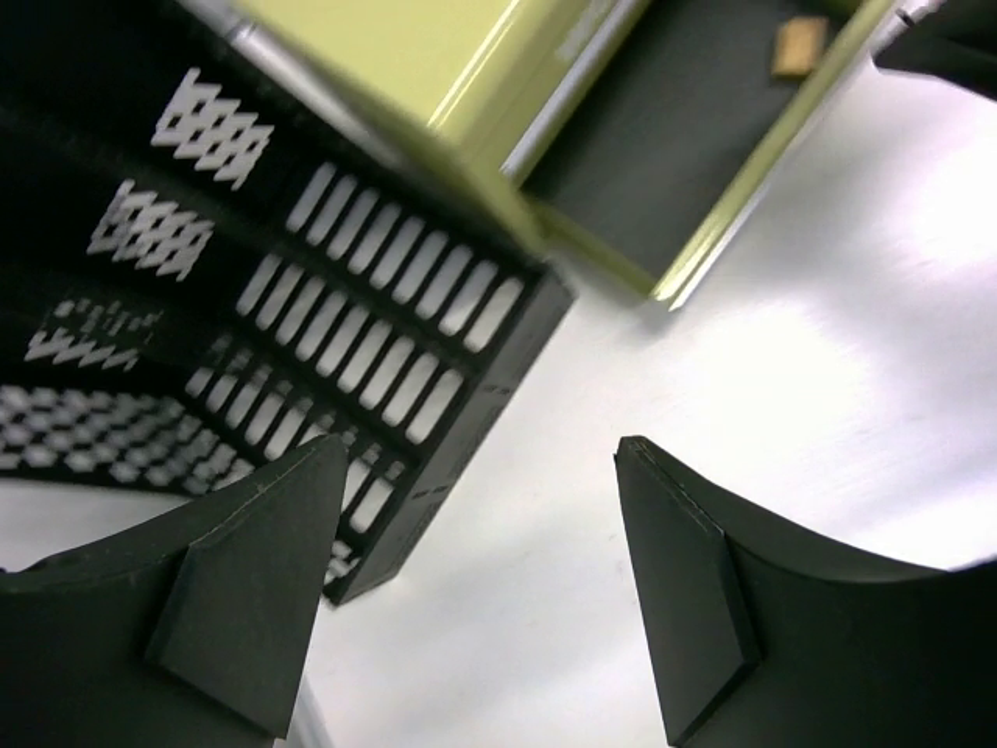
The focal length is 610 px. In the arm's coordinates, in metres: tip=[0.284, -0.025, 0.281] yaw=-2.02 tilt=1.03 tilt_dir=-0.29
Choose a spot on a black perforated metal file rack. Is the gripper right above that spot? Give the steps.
Black perforated metal file rack: at (226, 292)
Going straight down, the gripper lands at: (601, 454)
Error right in the image ≈ -0.303 m
Error up in the image ≈ 0.136 m
Image right, in the arm's axes = (cos(yaw), sin(yaw)) = (cos(-2.02), sin(-2.02)) = (-0.434, -0.901)
Image up, in the arm's axes = (-sin(yaw), cos(yaw)) = (0.901, -0.434)
Move = error right * image right + error up * image up = -0.303 * (-0.434, -0.901) + 0.136 * (0.901, -0.434) = (0.254, 0.214) m
New position = tip + move = (0.284, -0.025) + (0.254, 0.214) = (0.538, 0.189) m
Distance to move = sqrt(0.254^2 + 0.214^2) = 0.332 m
Lined up (within 0.02 m)? 0.332 >= 0.02, so no
